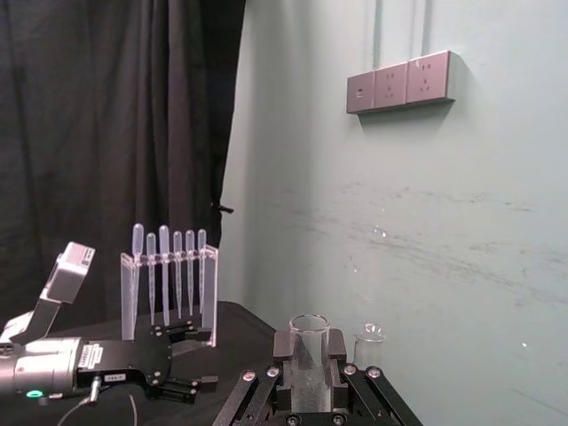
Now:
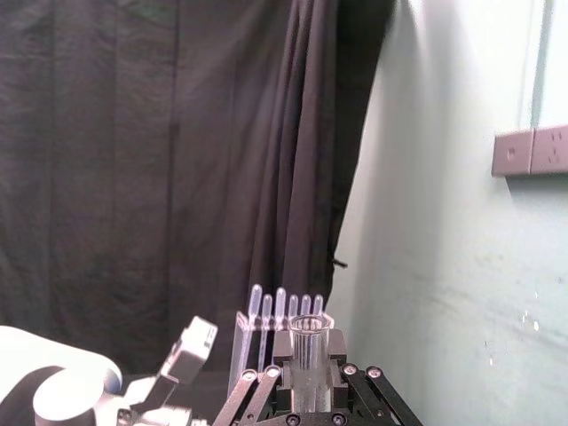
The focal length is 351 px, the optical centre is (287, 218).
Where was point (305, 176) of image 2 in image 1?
[180, 121]
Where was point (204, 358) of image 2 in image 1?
[83, 273]
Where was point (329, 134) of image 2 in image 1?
[201, 78]
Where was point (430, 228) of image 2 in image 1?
[303, 166]
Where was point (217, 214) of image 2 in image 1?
[90, 170]
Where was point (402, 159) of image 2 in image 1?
[275, 104]
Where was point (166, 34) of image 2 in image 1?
out of view
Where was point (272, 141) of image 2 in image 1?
[142, 87]
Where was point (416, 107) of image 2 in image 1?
[284, 53]
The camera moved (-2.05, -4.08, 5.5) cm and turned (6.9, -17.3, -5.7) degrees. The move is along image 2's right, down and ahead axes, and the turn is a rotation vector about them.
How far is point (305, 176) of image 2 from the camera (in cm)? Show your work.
Match in image 1: (180, 121)
Lens distortion: small
Corrected for the turn = (180, 121) rotated by (-6.9, 17.3, 5.7) degrees = (298, 164)
Shift in y = 164 - 176 = -12 px
Pixels from centre = 164 - 218 = -54 px
Depth = (focal length · move down - pixels from centre · move ahead) / shift = (351 · (-4.08) - (-54) · 5.5) / (-12) = (-1432.08 - (-297)) / (-12) = -1135.08 / (-12) = 94.6 cm
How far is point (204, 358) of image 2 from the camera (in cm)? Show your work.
Match in image 1: (83, 273)
Lens distortion: small
Corrected for the turn = (83, 273) rotated by (-6.9, 17.3, 5.7) degrees = (198, 295)
Shift in y = 295 - 358 = -63 px
Pixels from centre = 295 - 218 = 77 px
Depth = (focal length · move down - pixels from centre · move ahead) / shift = (351 · (-4.08) - 77 · 5.5) / (-63) = (-1432.08 - 423.5) / (-63) = -1855.58 / (-63) = 29.5 cm
